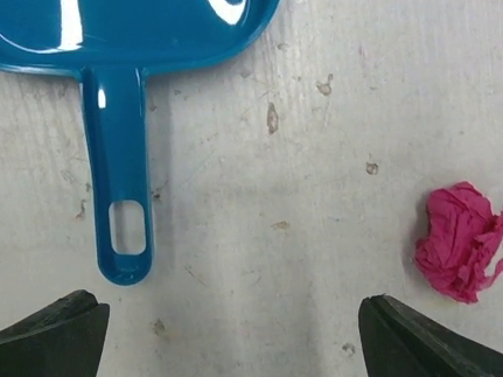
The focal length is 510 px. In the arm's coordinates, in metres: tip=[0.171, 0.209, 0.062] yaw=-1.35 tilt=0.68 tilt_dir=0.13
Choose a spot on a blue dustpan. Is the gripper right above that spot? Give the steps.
Blue dustpan: at (104, 23)
Going straight down, the gripper lands at: (221, 261)
Error right in the picture: about -0.042 m
Error up in the picture: about 0.089 m
Picture right, in the arm's axes = (cos(yaw), sin(yaw)) = (cos(-1.35), sin(-1.35)) = (0.219, -0.976)
Picture up, in the arm's axes = (-sin(yaw), cos(yaw)) = (0.976, 0.219)
Move = error right * picture right + error up * picture up = -0.042 * (0.219, -0.976) + 0.089 * (0.976, 0.219) = (0.078, 0.060) m
New position = tip + move = (0.171, 0.209) + (0.078, 0.060) = (0.249, 0.269) m
Length of the move = sqrt(0.078^2 + 0.060^2) = 0.098 m
Lined up (within 0.02 m)? 0.098 >= 0.02, so no
